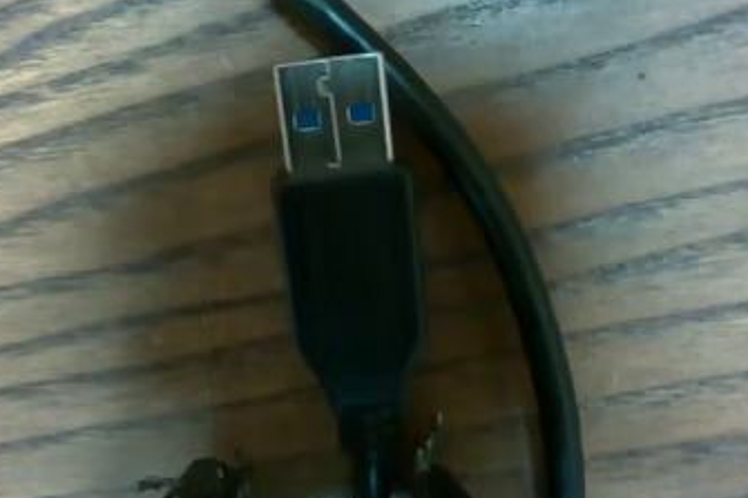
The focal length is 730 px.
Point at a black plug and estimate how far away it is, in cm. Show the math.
Pixel: (344, 190)
Edge pixels: (303, 351), (420, 338)
Apparent size = sqrt((420 - 303)^2 + (351 - 338)^2) = 118 px
Actual size ≈ 1.4 cm
Depth = focal length * actual size / apparent size = 730 * 1.4 / 118 = 8.7 cm
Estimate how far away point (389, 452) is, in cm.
9.4
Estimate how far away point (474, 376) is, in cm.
9.5
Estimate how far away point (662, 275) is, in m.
0.092
